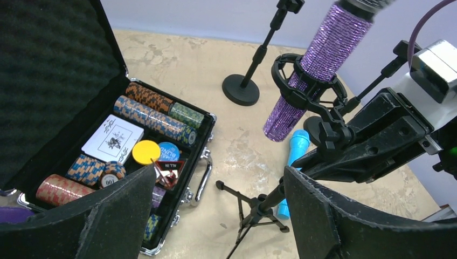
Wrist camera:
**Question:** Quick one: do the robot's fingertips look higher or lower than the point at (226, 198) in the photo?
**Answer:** Higher.

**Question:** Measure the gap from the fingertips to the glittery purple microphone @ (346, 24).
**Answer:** Approx. 172 mm.

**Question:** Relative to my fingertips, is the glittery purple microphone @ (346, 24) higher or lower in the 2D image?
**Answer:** Higher.

